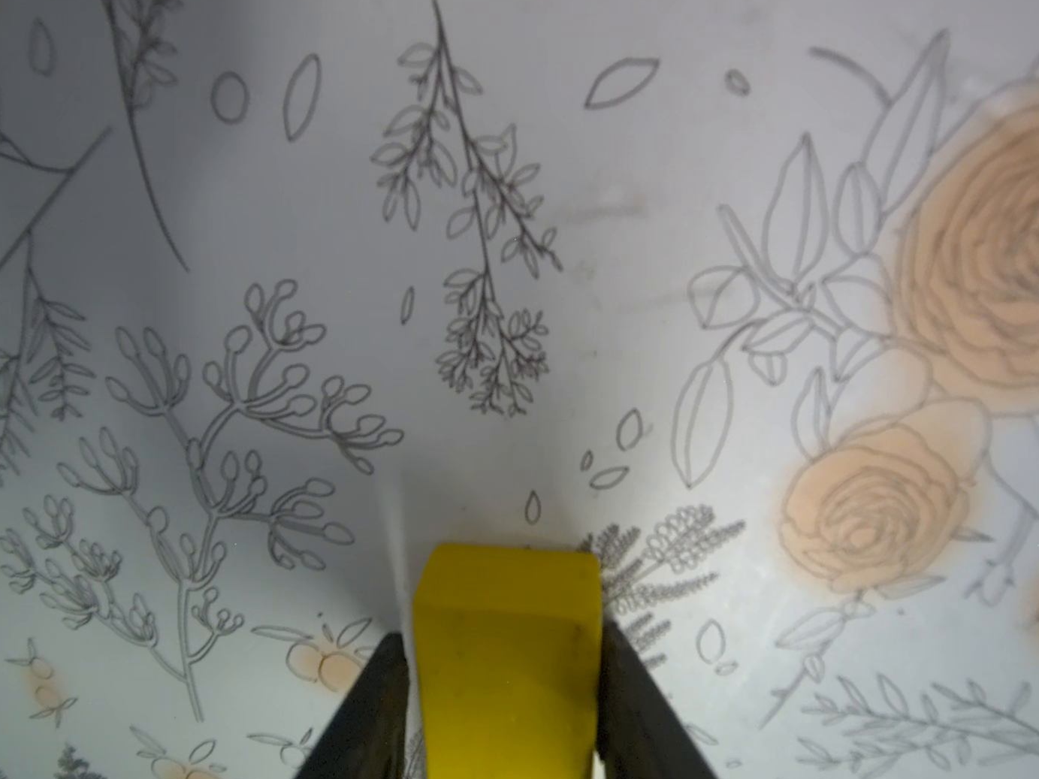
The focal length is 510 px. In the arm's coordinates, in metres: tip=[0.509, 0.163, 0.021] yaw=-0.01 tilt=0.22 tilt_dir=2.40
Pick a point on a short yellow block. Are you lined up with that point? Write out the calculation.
Short yellow block: at (506, 607)
Going straight down, the gripper lands at: (499, 659)
Offset right in the image ≈ 0.003 m
Offset up in the image ≈ 0.020 m
Image right, in the arm's axes = (cos(yaw), sin(yaw)) = (cos(-0.01), sin(-0.01)) = (1.000, -0.010)
Image up, in the arm's axes = (-sin(yaw), cos(yaw)) = (0.010, 1.000)
Move = offset right × image right + offset up × image up = 0.003 × (1.000, -0.010) + 0.020 × (0.010, 1.000) = (0.003, 0.020) m
Goal = tip + move = (0.509, 0.163) + (0.003, 0.020) = (0.512, 0.183) m
Length of the move = √(0.003² + 0.020²) = 0.02022 m
Lined up (within 0.02 m)? 0.02022 ≥ 0.02, so no
